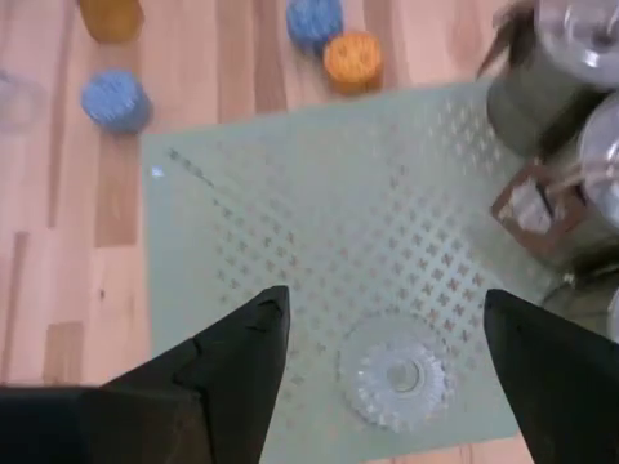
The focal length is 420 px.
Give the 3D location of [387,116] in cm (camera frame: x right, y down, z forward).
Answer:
(5.5, -8.0, 28.5)

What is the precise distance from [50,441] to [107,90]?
1.610 feet

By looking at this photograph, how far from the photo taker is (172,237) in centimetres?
28.5

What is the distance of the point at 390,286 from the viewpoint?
0.257m

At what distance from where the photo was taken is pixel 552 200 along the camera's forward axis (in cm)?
18.4

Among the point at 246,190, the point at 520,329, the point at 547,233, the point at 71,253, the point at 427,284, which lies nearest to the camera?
the point at 520,329

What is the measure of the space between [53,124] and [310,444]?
0.471 m

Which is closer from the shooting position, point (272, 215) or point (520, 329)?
point (520, 329)

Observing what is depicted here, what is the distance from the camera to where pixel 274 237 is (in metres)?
0.276

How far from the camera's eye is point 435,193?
267mm

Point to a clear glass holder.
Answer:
[392, 375]

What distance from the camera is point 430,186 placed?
269 mm

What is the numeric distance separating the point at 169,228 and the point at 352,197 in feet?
0.406

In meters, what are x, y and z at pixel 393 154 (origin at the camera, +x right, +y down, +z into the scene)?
(0.058, -0.053, 0.278)

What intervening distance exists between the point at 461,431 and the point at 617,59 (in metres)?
0.212

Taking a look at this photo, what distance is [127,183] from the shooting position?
18.68 inches

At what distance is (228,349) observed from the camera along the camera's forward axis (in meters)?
0.071

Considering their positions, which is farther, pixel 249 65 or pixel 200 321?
pixel 249 65
